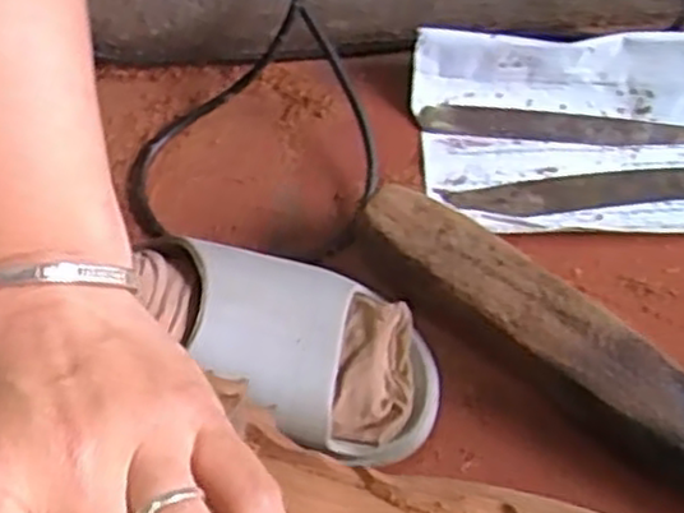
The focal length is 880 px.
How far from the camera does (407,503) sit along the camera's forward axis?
273mm

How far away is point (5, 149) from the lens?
9.60 inches

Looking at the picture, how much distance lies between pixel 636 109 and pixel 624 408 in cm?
21.4

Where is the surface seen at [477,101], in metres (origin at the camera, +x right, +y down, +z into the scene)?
(0.086, -0.098, 0.558)

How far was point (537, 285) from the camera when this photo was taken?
17.66 inches

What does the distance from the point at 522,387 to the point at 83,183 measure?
29.4 centimetres

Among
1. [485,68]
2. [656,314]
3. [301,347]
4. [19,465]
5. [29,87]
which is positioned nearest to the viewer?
[19,465]

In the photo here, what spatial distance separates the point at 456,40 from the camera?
543 millimetres

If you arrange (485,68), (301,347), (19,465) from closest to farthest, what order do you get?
(19,465) < (301,347) < (485,68)

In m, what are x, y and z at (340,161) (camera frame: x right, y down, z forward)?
(-0.001, -0.058, 0.543)

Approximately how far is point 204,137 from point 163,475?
14.37 inches

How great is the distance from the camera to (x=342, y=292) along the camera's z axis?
0.464 meters

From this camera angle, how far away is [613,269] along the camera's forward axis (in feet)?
1.664

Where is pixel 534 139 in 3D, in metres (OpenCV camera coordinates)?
(0.120, -0.073, 0.551)

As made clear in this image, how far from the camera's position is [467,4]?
575 mm

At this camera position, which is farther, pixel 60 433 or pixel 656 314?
pixel 656 314

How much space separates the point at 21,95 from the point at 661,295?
378mm

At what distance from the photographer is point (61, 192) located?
0.821 feet

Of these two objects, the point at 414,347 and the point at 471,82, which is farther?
the point at 471,82

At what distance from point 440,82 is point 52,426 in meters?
0.396

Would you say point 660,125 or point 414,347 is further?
point 660,125

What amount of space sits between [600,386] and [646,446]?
0.038 metres

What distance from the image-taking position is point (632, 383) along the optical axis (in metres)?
0.426
